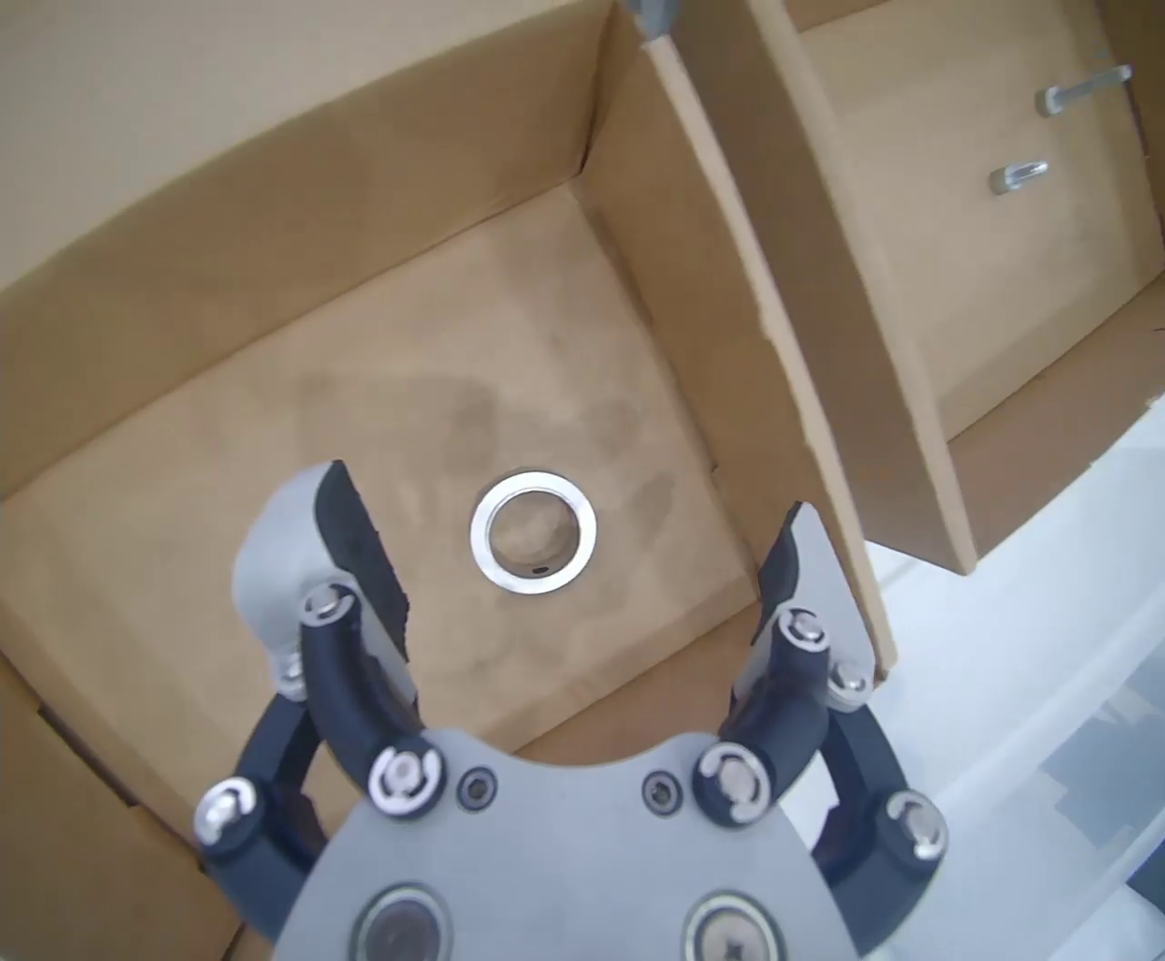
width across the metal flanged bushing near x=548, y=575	4.9cm
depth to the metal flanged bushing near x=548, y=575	17.3cm
